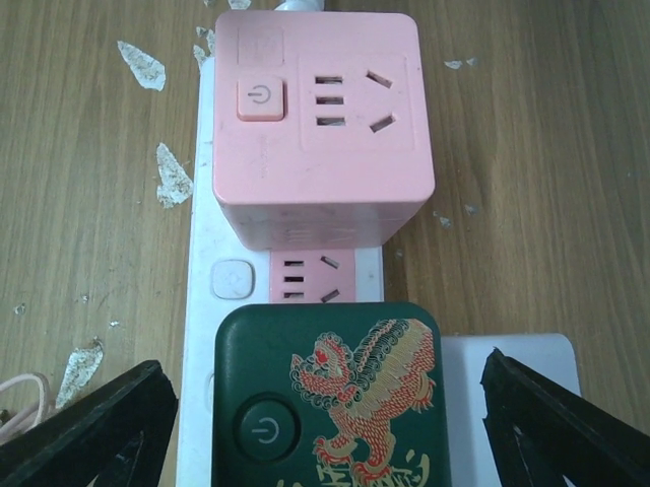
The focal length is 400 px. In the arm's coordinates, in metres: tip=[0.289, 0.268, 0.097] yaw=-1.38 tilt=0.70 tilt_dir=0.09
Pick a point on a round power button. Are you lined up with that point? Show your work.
Round power button: pixel (267, 426)
Spot straight below the gripper: (328, 381)
Error right in the image: about -0.014 m
Error up in the image: about -0.010 m
Image right, in the arm's axes = (cos(yaw), sin(yaw)) = (cos(-1.38), sin(-1.38)) = (0.190, -0.982)
Image up, in the arm's axes = (-sin(yaw), cos(yaw)) = (0.982, 0.190)
Move = error right * image right + error up * image up = -0.014 * (0.190, -0.982) + (-0.010) * (0.982, 0.190) = (-0.012, 0.012) m
Goal = tip + move = (0.289, 0.268) + (-0.012, 0.012) = (0.277, 0.280) m
Distance to move = sqrt((-0.012)^2 + 0.012^2) = 0.017 m
Lined up (within 0.02 m)? 0.017 < 0.02, so yes
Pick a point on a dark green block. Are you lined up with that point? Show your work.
Dark green block: pixel (358, 390)
Spot straight below the gripper: (328, 381)
Error right in the image: about 0.007 m
Error up in the image: about -0.002 m
Image right, in the arm's axes = (cos(yaw), sin(yaw)) = (cos(-1.38), sin(-1.38)) = (0.190, -0.982)
Image up, in the arm's axes = (-sin(yaw), cos(yaw)) = (0.982, 0.190)
Move = error right * image right + error up * image up = 0.007 * (0.190, -0.982) + (-0.002) * (0.982, 0.190) = (-0.001, -0.007) m
Goal = tip + move = (0.289, 0.268) + (-0.001, -0.007) = (0.288, 0.261) m
Distance to move = sqrt((-0.001)^2 + (-0.007)^2) = 0.007 m
Lined up (within 0.02 m)? 0.007 < 0.02, so yes
